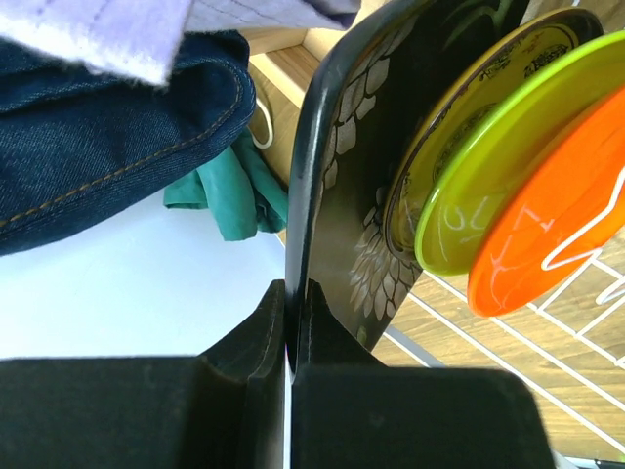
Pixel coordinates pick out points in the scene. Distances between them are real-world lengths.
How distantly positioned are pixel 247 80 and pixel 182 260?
1.285 ft

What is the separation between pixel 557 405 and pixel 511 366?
0.049 metres

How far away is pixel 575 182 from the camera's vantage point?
172mm

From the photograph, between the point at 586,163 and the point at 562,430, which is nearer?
the point at 586,163

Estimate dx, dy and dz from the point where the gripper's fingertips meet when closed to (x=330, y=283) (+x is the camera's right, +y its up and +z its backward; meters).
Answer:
(0.013, 0.000, -0.011)

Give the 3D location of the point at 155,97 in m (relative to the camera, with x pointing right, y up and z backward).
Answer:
(-0.060, 0.054, -0.144)

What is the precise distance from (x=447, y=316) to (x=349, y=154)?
302 millimetres

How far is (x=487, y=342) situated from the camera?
37.1 cm

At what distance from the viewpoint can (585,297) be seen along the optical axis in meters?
0.285

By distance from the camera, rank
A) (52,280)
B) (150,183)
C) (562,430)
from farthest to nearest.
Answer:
(52,280) > (562,430) > (150,183)

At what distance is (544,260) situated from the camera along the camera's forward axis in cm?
20.7

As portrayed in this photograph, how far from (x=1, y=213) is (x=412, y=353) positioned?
0.429 meters

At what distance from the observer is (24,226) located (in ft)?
0.366

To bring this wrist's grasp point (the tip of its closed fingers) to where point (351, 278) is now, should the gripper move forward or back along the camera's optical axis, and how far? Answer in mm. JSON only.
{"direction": "forward", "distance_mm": 29}

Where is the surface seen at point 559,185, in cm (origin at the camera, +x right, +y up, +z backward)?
(10.6, 2.3, -16.5)

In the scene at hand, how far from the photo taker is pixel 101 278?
0.448 meters

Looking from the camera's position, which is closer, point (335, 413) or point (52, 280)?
point (335, 413)

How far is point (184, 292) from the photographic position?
49.0 cm

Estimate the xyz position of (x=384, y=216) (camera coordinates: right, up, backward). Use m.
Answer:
(0.033, 0.011, -0.185)

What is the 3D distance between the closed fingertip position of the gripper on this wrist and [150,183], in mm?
67

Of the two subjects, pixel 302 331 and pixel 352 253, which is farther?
pixel 352 253

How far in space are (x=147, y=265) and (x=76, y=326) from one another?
0.103 m

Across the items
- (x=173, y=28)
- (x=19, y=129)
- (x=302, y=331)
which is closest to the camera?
(x=173, y=28)

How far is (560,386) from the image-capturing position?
339mm

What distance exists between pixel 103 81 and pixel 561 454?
1.584 ft

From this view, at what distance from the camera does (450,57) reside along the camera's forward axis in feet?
0.520

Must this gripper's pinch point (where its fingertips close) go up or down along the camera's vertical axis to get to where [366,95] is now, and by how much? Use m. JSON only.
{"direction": "up", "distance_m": 0.067}
